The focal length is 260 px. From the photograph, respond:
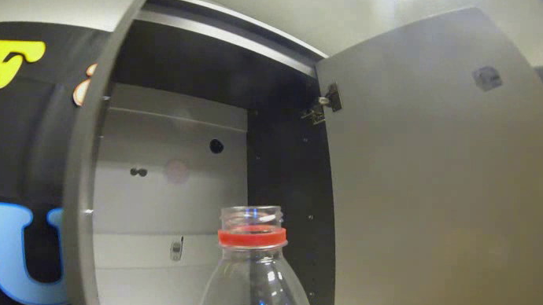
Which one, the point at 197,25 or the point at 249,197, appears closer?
the point at 197,25

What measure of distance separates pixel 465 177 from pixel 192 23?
45.1 centimetres

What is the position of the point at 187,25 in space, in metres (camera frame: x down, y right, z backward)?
(-0.234, -0.123, -0.335)

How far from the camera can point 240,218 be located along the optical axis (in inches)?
3.96

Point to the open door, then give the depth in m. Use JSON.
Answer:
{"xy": [445, 206], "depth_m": 0.252}

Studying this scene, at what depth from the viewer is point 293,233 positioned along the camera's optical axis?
44.9cm

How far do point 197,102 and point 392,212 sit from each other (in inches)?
20.00

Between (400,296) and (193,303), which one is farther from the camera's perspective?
(193,303)

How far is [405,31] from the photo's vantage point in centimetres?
32.7

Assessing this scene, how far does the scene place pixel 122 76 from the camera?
454 mm

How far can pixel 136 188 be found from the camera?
0.441 metres

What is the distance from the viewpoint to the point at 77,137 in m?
0.169

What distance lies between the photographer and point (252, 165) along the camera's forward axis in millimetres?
608

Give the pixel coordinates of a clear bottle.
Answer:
[256, 284]

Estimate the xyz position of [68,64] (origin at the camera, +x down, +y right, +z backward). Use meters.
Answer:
(-0.386, -0.662, -0.595)

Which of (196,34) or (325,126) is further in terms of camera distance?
(325,126)

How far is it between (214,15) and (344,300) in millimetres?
572

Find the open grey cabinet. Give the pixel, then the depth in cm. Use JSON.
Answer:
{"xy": [169, 222], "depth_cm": 45.6}

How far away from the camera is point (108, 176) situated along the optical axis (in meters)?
0.414

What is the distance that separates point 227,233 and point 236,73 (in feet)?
1.470
